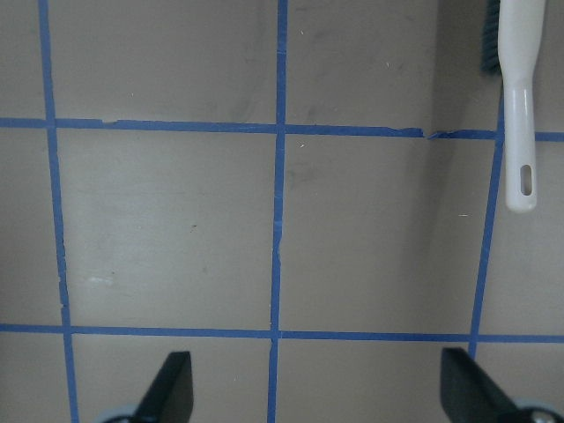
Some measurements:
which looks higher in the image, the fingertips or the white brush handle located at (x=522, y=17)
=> The white brush handle located at (x=522, y=17)
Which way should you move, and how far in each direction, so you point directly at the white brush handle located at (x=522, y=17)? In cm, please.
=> 20 cm right, 21 cm up
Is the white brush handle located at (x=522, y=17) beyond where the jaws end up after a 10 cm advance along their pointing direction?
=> Yes
